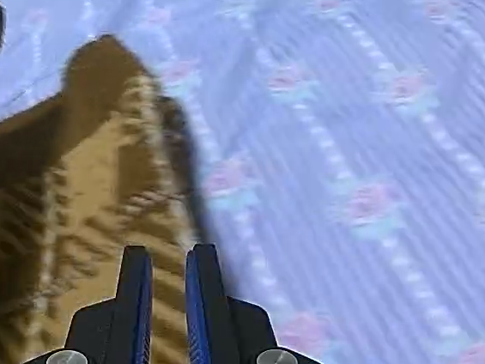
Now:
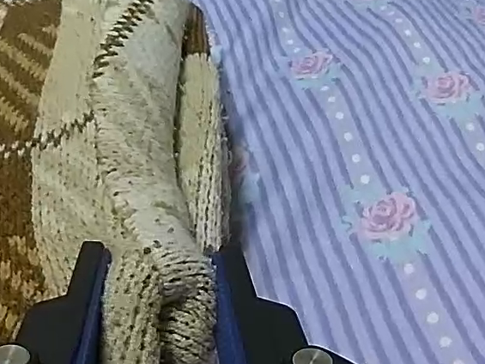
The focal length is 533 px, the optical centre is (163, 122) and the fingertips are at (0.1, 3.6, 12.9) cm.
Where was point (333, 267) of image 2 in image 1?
[328, 247]
